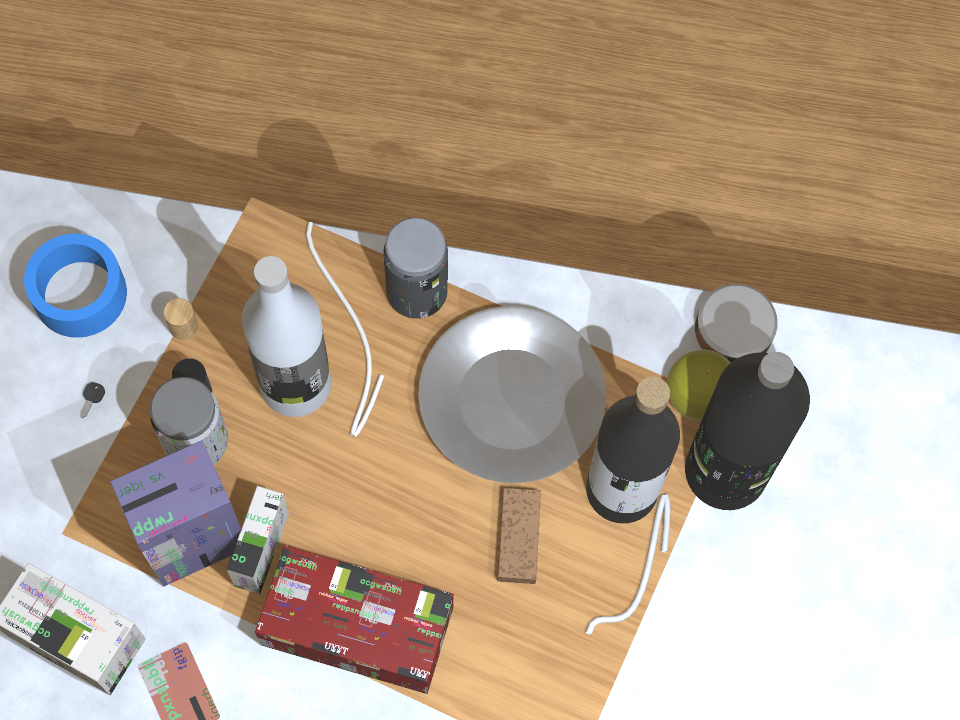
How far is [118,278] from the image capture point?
1.928 metres

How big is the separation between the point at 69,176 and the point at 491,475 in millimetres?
1085

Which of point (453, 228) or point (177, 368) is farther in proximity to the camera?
point (453, 228)

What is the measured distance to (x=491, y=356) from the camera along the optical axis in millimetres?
1952

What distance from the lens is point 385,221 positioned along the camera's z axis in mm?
2674

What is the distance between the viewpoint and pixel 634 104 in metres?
2.750

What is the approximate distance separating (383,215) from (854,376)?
931 millimetres

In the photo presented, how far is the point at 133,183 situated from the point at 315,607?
1.085m

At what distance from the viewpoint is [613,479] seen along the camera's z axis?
177.0cm

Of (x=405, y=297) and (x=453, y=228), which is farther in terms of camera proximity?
(x=453, y=228)

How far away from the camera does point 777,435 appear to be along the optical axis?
1.681 m

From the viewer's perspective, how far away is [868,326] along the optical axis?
6.488 feet

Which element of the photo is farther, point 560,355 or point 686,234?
point 686,234

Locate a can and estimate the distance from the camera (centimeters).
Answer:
[736,321], 193.9 centimeters

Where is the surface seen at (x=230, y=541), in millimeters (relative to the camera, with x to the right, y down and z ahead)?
(-250, 182, 1828)

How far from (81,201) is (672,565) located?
758mm

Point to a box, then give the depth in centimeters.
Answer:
(519, 536), 186.6 centimeters

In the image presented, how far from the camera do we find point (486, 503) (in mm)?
1899

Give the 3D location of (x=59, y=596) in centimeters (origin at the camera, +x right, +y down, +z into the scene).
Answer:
(-41.0, 23.1, 177.8)
